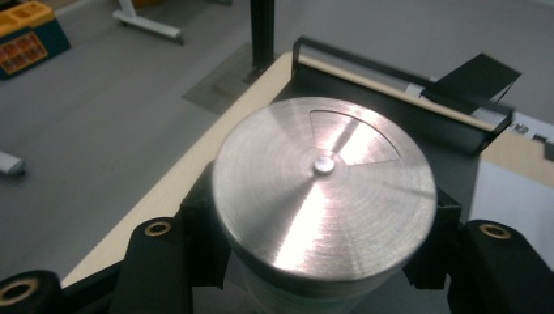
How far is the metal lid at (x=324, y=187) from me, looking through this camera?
7.2 centimetres

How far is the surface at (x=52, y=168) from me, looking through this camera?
126.4 centimetres

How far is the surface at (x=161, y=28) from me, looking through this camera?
189.6 centimetres

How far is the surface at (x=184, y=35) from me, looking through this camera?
193.3 centimetres

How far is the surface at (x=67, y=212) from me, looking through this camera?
113.5 centimetres

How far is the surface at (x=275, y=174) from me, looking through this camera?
7.5 centimetres

